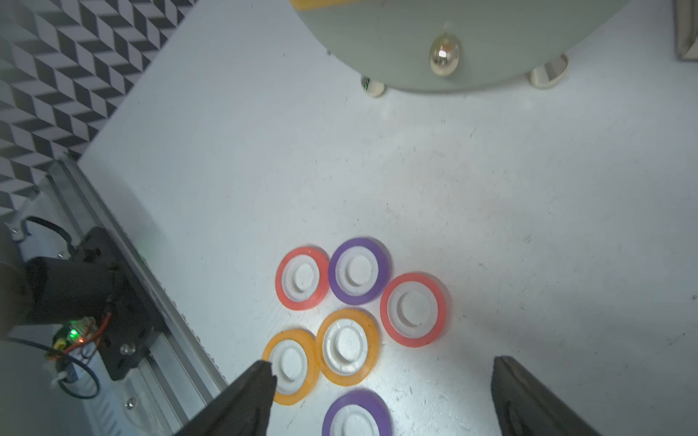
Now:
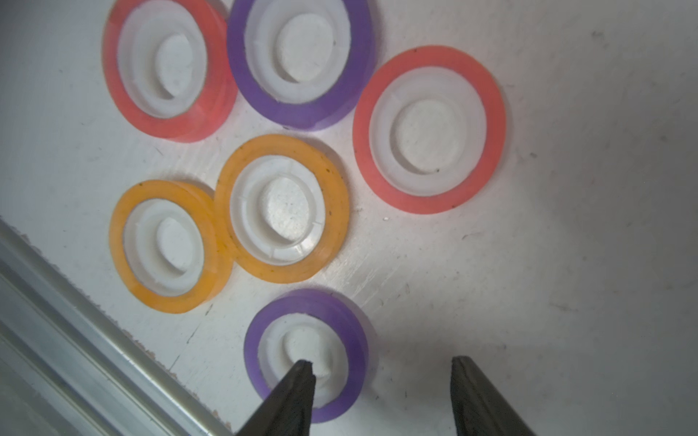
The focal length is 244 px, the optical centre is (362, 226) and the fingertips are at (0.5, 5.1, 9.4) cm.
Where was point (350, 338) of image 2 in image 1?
[381, 422]
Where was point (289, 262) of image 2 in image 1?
[349, 373]
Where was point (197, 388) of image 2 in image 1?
out of view
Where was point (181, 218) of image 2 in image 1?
[297, 349]
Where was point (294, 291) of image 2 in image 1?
[350, 391]
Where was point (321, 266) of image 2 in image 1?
[365, 376]
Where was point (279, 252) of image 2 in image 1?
[344, 368]
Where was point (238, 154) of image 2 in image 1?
[328, 318]
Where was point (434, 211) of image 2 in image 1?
[420, 345]
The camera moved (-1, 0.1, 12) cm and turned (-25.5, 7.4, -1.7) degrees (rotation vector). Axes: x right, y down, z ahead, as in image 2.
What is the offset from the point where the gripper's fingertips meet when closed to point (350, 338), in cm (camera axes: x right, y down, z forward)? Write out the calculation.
Same point in image 1: (381, 422)
Lens distortion: small, but non-square pixels can throw off triangulation
Depth by eye ≈ 9.7 cm
Right of the camera ≈ -0.5 cm
Down from the camera ≈ 4.2 cm
Offset = (right, down, depth) − fingertips = (-0.5, 4.2, 9.7) − (0.5, 5.1, 9.4) = (-1.0, -0.9, 0.3) cm
Between the fingers? maybe
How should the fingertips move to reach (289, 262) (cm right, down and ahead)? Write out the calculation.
Same point in image 1: (349, 373)
Lens distortion: small
Corrected for the turn = (349, 373) rotated by (25.5, -7.4, 1.7) degrees = (318, 250)
Disparity in x = 318 − 289 = 29 px
Pixels from centre = 318 − 362 = -44 px
Depth = (focal length × move right − pixels from centre × move ahead) ÷ disparity = (244 × (-1) − (-44) × 12) ÷ 29 = (-244 − (-528)) ÷ 29 = 284 ÷ 29 = 9.8 cm
Right of the camera = (x − centre x) × depth ÷ focal length = (289 − 362) × 9.8 ÷ 244 = -2.9 cm
Down from the camera = (y − centre y) × depth ÷ focal length = (262 − 226) × 9.8 ÷ 244 = 1.4 cm
Offset = (right, down, depth) − fingertips = (-2.9, 1.4, 9.8) − (0.5, 5.1, 9.4) = (-3.4, -3.7, 0.4) cm
Between the fingers? no
